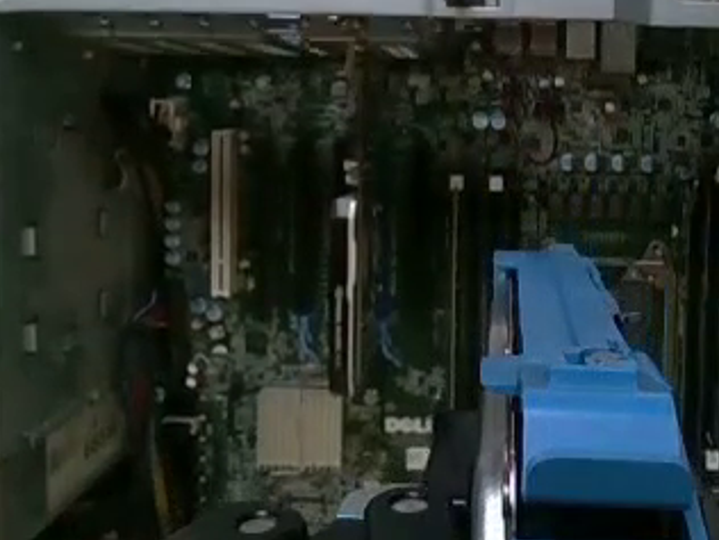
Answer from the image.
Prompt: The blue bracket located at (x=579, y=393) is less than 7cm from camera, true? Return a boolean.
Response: False

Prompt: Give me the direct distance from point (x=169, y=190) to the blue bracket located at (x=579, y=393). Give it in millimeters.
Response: ~397mm.

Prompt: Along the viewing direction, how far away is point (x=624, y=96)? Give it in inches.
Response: ~17.6in.

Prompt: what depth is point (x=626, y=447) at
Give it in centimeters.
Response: ~10.4cm.

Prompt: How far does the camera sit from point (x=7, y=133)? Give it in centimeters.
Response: ~35.3cm.

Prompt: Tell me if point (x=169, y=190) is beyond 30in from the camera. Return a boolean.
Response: False

